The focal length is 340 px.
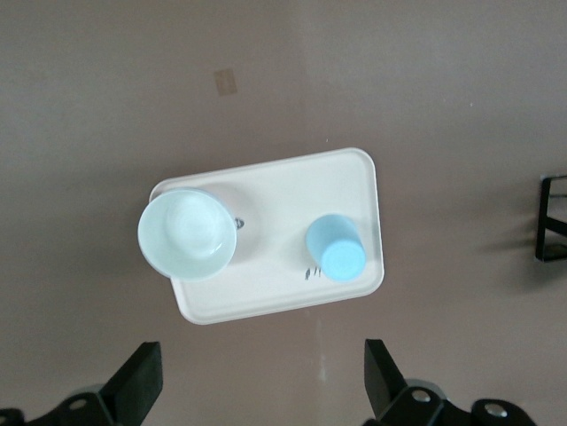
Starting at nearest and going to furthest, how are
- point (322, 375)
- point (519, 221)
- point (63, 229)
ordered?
point (63, 229), point (519, 221), point (322, 375)

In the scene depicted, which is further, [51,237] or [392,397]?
[51,237]

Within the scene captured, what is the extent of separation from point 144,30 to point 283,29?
16.6 centimetres

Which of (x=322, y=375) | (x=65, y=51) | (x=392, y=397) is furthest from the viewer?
(x=322, y=375)

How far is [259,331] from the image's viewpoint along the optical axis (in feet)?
1.754

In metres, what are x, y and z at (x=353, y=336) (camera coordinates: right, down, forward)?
(0.109, 0.192, 0.549)

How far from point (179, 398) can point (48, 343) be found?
0.218 m

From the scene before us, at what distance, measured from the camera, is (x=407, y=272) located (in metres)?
0.523

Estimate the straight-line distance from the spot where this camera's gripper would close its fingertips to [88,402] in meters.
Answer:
0.079

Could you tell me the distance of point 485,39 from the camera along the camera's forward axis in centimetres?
43.6

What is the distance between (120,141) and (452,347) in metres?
0.596

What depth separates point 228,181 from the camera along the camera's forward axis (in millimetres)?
464

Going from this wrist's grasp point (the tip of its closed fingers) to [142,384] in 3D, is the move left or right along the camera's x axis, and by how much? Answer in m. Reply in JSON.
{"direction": "left", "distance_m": 0.045}

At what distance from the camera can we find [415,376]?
1.904 ft

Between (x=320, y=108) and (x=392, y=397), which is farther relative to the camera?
(x=320, y=108)

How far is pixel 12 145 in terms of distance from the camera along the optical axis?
0.434 meters

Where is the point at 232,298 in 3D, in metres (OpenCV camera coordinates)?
(-0.080, 0.122, 0.515)

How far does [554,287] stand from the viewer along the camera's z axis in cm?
54.9

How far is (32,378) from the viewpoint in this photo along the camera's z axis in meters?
0.530

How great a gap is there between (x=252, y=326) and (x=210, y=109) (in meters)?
0.323

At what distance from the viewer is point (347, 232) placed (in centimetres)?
43.8

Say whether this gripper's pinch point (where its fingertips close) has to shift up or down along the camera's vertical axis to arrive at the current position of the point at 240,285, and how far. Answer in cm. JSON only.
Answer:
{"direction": "down", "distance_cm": 3.9}

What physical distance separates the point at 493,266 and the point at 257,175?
0.392m

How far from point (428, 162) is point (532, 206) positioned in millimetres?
180

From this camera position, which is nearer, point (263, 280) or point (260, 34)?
point (260, 34)

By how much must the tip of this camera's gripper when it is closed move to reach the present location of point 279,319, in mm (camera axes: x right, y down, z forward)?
(0, 97, 367)

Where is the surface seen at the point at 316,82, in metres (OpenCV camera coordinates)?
(0.039, -0.171, 0.437)
